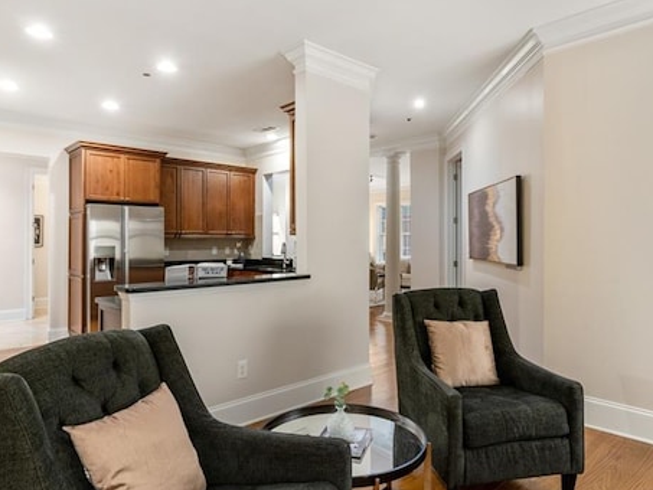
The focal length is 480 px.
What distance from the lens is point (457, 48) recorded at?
3647mm

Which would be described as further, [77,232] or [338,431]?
[77,232]

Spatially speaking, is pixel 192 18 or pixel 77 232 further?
pixel 77 232

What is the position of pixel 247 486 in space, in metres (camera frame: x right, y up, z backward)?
(-0.26, -0.80, -1.57)

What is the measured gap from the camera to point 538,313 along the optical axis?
349cm

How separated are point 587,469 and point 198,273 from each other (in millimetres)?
3649

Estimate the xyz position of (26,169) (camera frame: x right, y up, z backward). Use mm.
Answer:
(-4558, 1145, -7362)

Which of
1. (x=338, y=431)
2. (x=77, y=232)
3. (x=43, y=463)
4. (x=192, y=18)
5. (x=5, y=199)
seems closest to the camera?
(x=43, y=463)

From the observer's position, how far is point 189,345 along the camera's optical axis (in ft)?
9.89

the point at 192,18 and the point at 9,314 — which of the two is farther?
the point at 9,314

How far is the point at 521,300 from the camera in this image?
12.6ft

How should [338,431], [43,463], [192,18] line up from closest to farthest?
[43,463] < [338,431] < [192,18]

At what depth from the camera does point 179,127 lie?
6194mm

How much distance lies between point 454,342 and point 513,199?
168cm

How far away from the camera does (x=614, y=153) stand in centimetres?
308

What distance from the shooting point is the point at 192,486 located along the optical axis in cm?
140

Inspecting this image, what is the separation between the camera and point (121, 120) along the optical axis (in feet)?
19.0

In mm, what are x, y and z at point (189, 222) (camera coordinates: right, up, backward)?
(-1897, 305, -6669)

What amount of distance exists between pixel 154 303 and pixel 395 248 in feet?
16.2

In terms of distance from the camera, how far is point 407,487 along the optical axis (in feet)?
7.83

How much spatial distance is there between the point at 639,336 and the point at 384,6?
2.60 m

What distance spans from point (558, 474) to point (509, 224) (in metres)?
2.12

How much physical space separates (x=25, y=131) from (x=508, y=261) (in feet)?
17.7
